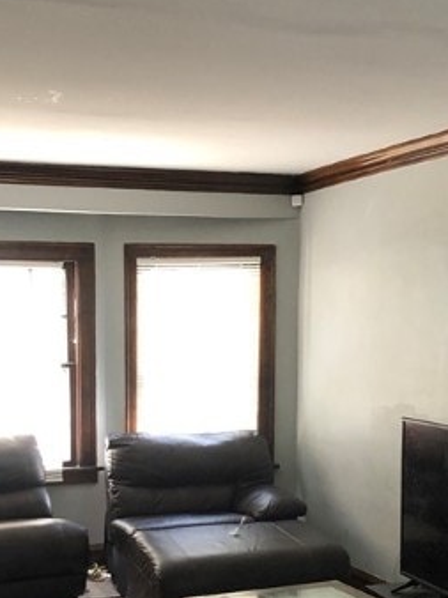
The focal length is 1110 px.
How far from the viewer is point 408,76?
3991mm

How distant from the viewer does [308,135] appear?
524cm

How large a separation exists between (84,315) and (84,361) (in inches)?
10.8

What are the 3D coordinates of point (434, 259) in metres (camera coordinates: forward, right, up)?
(5.43, 1.02, 0.19)

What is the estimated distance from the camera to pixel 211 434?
254 inches

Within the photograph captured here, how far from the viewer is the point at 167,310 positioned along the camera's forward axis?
6.85m

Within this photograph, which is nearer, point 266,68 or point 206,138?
point 266,68

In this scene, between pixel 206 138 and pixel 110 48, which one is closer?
pixel 110 48

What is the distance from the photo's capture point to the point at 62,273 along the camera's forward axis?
21.9ft

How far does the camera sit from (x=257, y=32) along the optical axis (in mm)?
3378

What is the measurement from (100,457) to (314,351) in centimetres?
146

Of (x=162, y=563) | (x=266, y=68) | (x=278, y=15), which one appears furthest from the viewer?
(x=162, y=563)

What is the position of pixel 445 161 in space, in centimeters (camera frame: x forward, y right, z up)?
(535, 105, 64)

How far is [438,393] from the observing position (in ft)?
17.6

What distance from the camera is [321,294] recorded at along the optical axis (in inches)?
262

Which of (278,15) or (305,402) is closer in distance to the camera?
(278,15)

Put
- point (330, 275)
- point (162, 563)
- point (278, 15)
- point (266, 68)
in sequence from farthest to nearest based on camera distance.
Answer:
point (330, 275)
point (162, 563)
point (266, 68)
point (278, 15)

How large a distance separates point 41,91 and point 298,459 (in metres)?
3.48

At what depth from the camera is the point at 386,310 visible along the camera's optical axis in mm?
5875

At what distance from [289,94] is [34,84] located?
0.94 metres

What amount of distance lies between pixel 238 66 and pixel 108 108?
904 millimetres

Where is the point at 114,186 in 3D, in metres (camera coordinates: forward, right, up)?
(6.37, -0.61, 0.62)

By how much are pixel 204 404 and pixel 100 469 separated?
77cm
